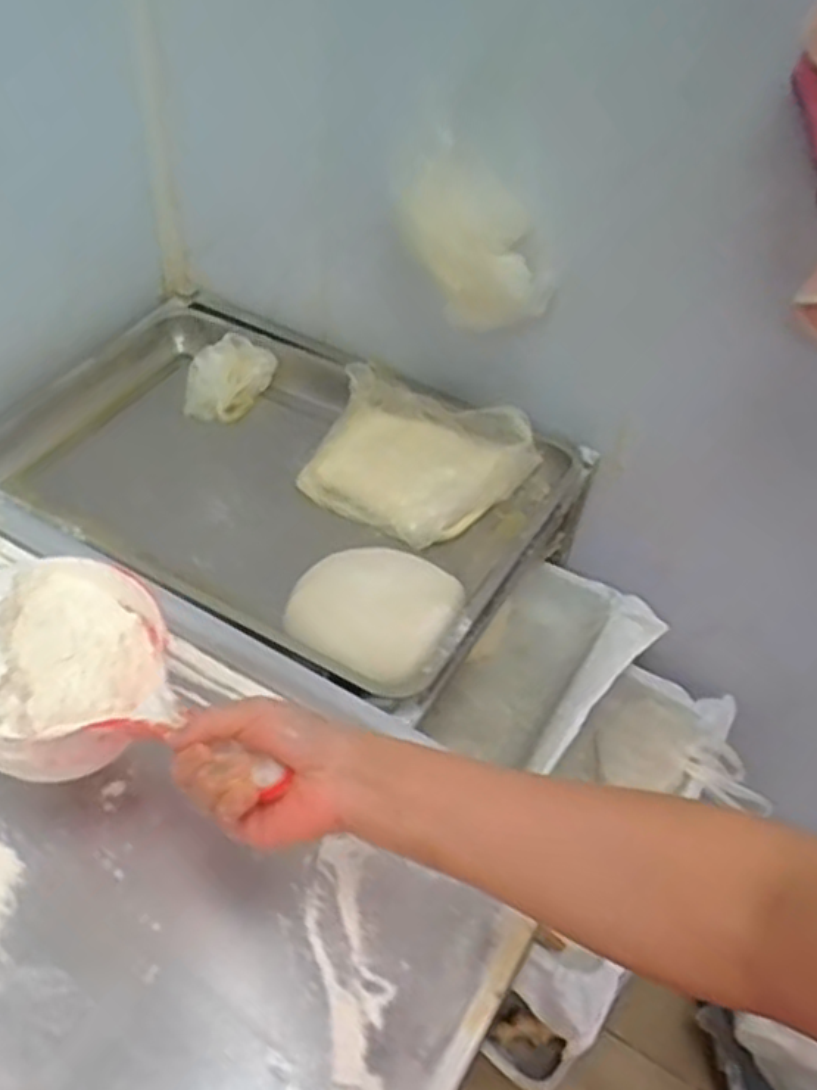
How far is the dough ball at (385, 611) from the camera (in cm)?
89.1
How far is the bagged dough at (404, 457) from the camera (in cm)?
104.8
